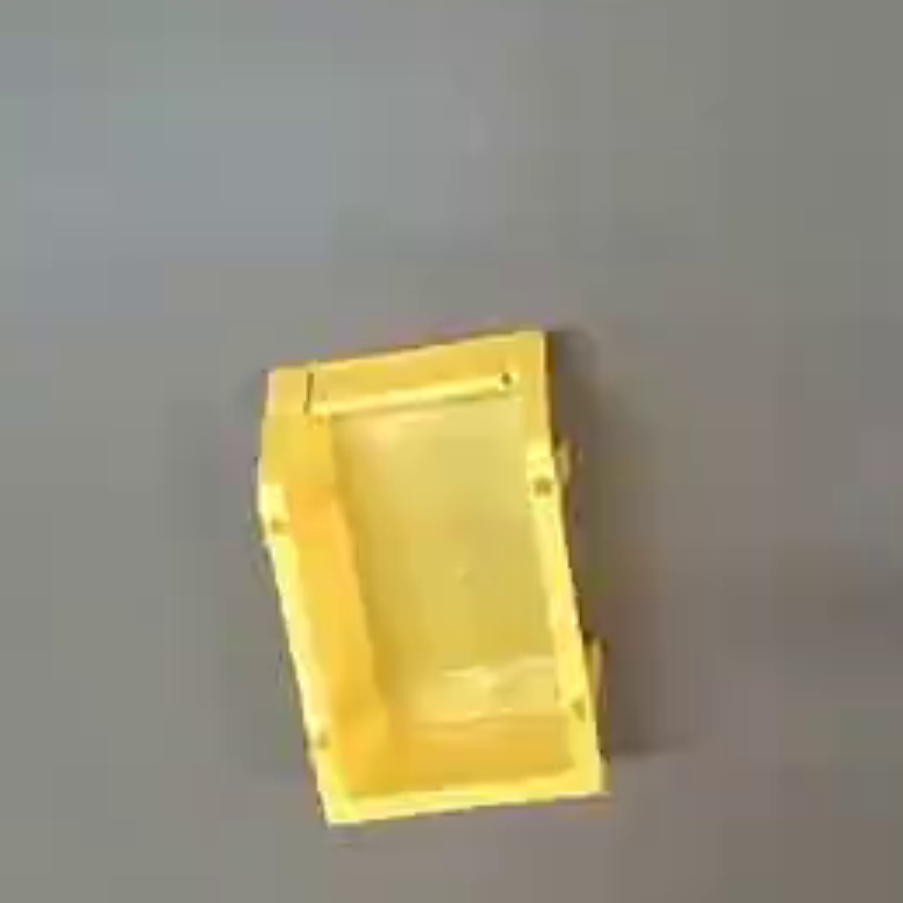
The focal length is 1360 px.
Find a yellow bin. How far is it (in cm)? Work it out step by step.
Location: (409, 468)
Edges: (394, 352), (457, 808)
Apparent size = √((457 - 394)² + (808 - 352)²) = 460 px
Real size ≈ 18.4 cm
Depth = focal length · real size / apparent size = 1360 · 18.4 / 460 = 54.4 cm
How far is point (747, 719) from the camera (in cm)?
60.1
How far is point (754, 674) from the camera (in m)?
0.596
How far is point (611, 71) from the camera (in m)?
0.541
